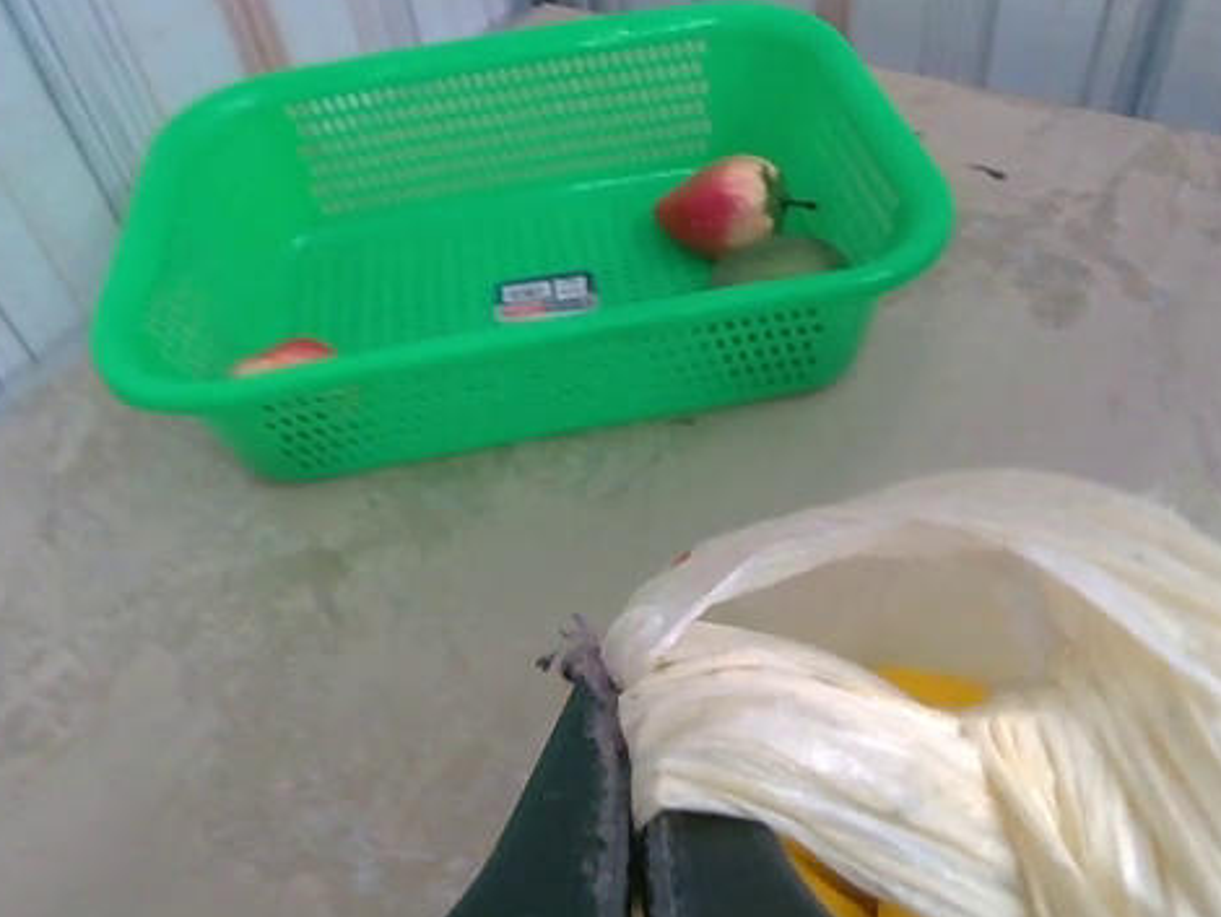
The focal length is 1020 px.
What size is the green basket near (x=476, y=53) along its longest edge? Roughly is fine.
Approximately 0.37 metres.

